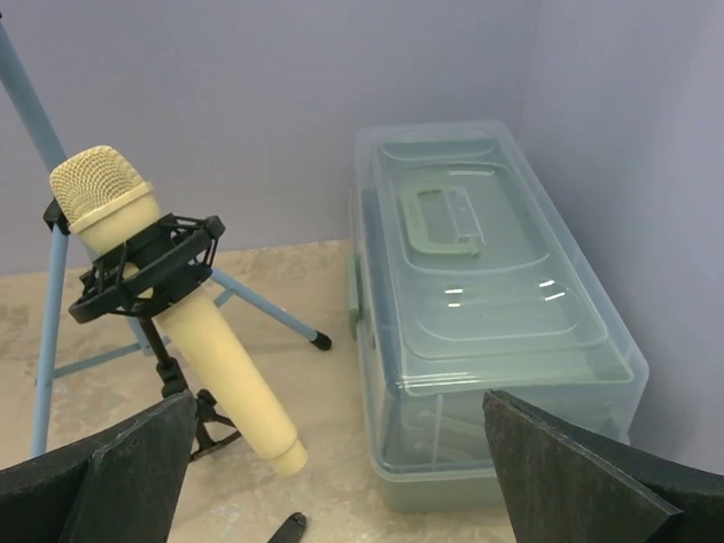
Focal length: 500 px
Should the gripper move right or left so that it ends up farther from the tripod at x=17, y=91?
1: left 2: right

2: right

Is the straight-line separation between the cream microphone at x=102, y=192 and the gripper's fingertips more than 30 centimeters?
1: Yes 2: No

2: No

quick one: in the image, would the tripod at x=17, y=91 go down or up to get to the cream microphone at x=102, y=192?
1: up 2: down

2: down

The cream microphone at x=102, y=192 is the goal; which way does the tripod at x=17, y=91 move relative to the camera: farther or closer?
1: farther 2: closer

2: closer

